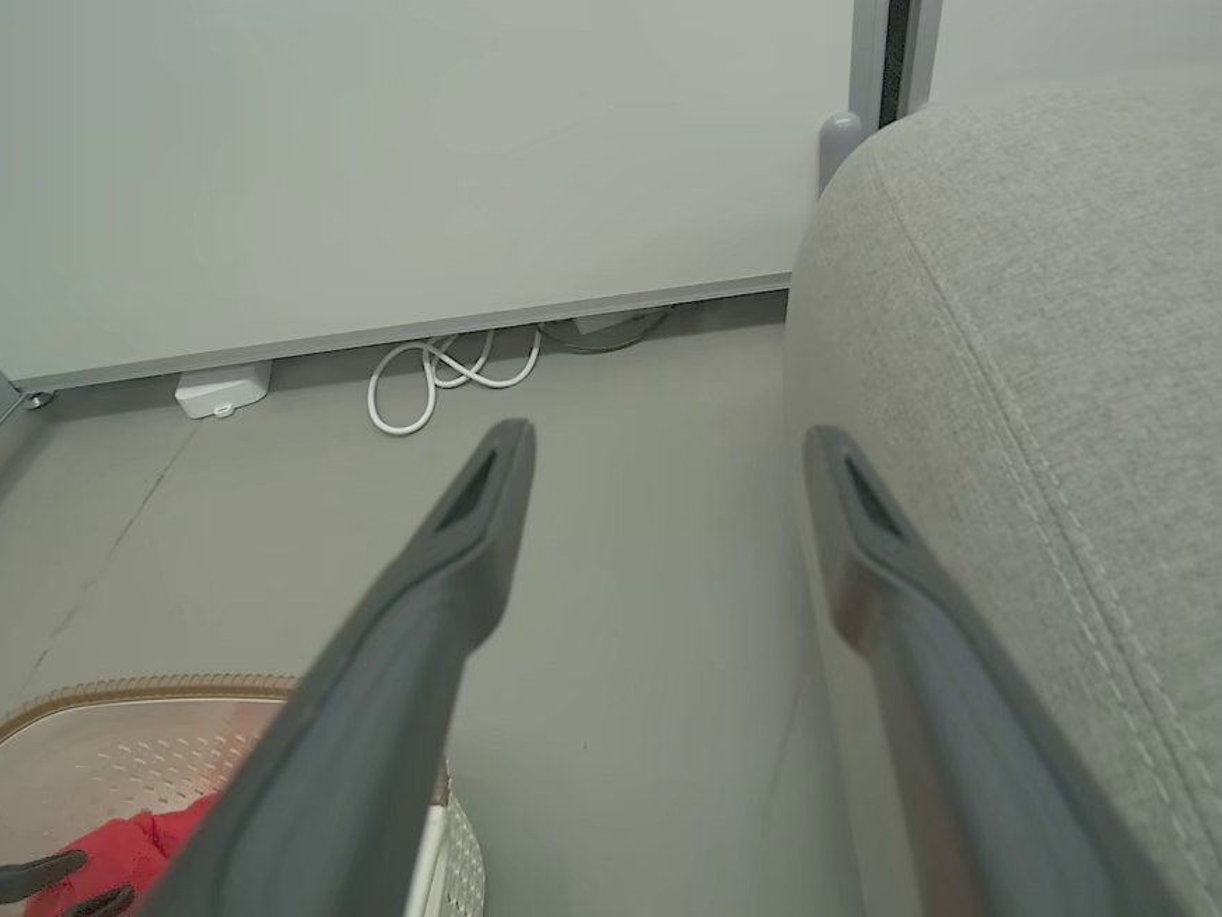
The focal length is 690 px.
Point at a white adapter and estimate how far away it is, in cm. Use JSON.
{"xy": [220, 389], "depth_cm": 76.8}
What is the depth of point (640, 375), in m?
0.75
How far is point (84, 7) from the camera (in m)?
0.51
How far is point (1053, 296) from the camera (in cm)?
21.7
